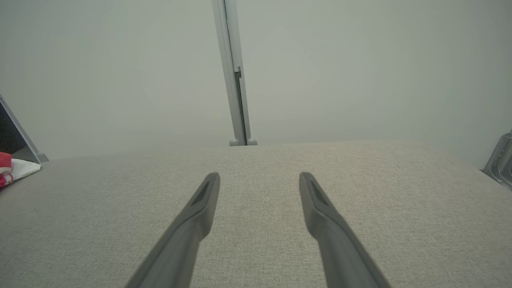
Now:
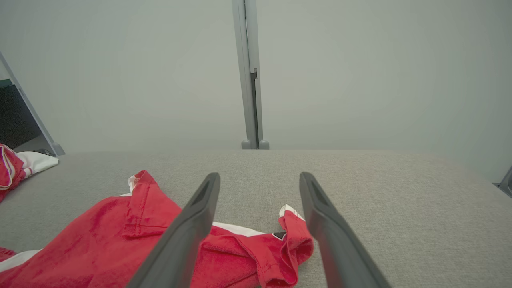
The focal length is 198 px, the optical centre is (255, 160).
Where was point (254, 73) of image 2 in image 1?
[238, 71]
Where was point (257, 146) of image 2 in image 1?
[245, 144]
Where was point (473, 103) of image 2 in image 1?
[451, 92]
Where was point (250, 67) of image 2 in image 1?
[234, 67]
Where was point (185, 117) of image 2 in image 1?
[171, 118]
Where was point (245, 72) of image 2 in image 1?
[229, 71]
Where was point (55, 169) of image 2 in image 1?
[37, 175]
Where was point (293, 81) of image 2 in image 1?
[277, 78]
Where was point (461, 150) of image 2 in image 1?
[443, 139]
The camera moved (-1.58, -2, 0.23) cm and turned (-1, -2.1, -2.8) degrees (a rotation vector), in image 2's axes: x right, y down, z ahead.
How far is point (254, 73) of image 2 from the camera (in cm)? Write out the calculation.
Same point in image 1: (238, 71)
Lens distortion: small
Without the rotation = (238, 71) rotated by (1, 2.1, 2.8) degrees = (250, 66)
Parallax in y = 66 - 73 = -7 px, too small to triangulate
Depth by eye ~ 66.7 cm
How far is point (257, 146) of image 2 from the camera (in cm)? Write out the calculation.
Same point in image 1: (245, 144)
Lens distortion: small
Without the rotation = (245, 144) rotated by (1, 2.1, 2.8) degrees = (253, 140)
Parallax in y = 140 - 146 = -6 px, too small to triangulate
Depth by eye ~ 83.4 cm
